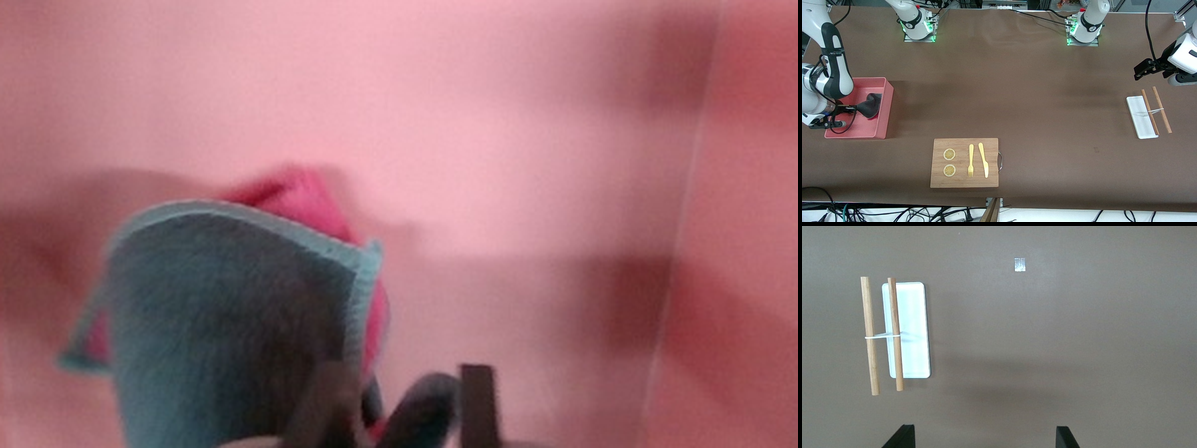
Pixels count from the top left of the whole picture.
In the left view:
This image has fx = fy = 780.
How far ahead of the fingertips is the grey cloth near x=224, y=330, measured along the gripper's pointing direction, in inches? 0.6 in.
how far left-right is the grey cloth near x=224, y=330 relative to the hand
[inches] Left: 1.7 in.
